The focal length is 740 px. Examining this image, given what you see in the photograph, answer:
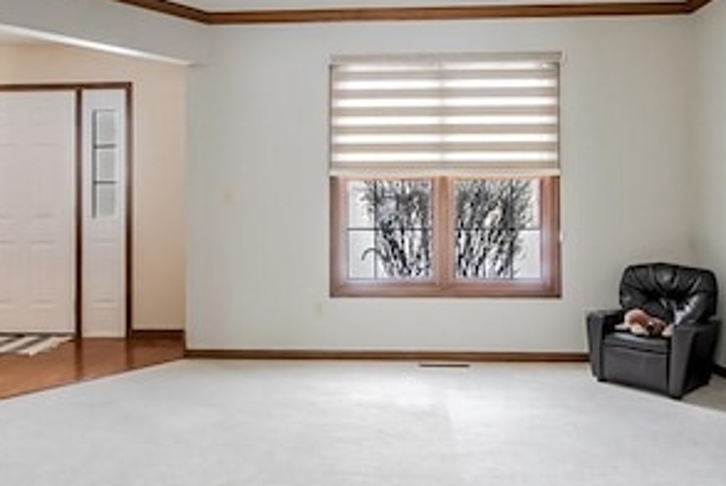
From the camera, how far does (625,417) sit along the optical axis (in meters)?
4.18

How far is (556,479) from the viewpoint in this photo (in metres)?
3.21

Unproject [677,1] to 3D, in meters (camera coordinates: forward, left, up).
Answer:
(5.37, -2.30, 1.78)

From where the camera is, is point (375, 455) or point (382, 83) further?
point (382, 83)

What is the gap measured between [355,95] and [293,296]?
1.62 metres

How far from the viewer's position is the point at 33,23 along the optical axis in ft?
14.5

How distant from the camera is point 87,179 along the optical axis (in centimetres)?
655

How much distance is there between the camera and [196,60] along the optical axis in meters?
5.51

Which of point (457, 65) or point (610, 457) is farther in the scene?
point (457, 65)

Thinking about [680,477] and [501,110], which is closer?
[680,477]

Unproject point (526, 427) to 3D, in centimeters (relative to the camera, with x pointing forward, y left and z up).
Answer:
(396, -85, -96)

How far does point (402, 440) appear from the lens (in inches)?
147

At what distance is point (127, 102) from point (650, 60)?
4367mm

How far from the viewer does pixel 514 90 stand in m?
5.53

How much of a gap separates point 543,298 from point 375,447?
96.5 inches

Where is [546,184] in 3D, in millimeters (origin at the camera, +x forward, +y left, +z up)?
(5683, -1402, 457)

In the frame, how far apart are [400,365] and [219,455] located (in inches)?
86.0

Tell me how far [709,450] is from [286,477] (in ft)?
6.69

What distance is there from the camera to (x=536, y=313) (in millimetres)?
5610

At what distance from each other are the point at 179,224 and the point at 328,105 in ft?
6.17

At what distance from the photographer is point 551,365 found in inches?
217
